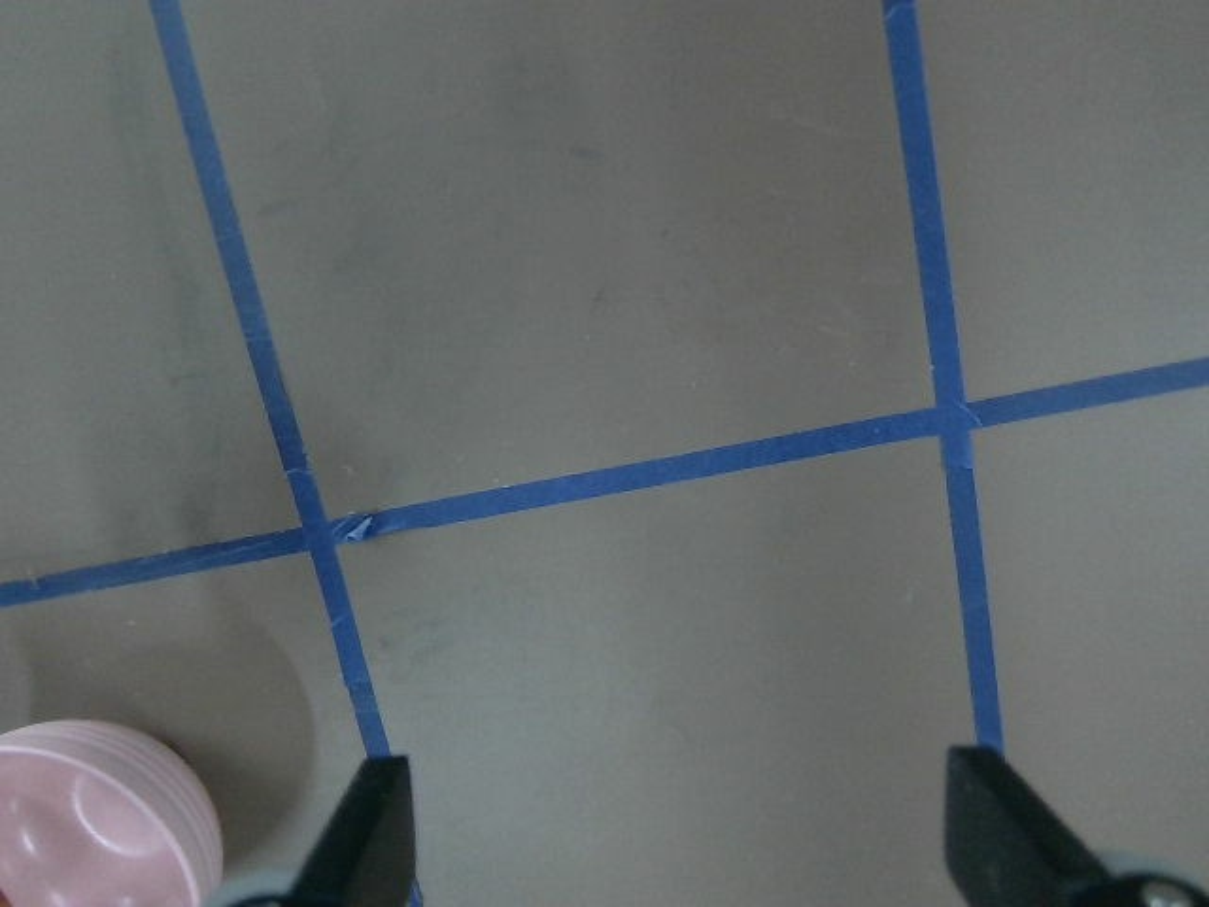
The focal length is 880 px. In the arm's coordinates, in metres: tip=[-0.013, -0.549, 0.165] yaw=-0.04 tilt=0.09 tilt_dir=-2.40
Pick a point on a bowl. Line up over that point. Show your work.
Bowl: pixel (106, 817)
Spot straight below the gripper: (671, 538)
Gap right in the picture ~ -0.238 m
Gap up in the picture ~ -0.122 m
Picture right, in the arm's axes = (cos(yaw), sin(yaw)) = (cos(-0.04), sin(-0.04)) = (0.999, -0.040)
Picture up, in the arm's axes = (-sin(yaw), cos(yaw)) = (0.040, 0.999)
Move = gap right * picture right + gap up * picture up = -0.238 * (0.999, -0.040) + (-0.122) * (0.040, 0.999) = (-0.243, -0.112) m
New position = tip + move = (-0.013, -0.549) + (-0.243, -0.112) = (-0.256, -0.661) m
Length of the move = sqrt((-0.243)**2 + (-0.112)**2) = 0.268 m
Lined up already (within 0.02 m)? 0.268 >= 0.02, so no
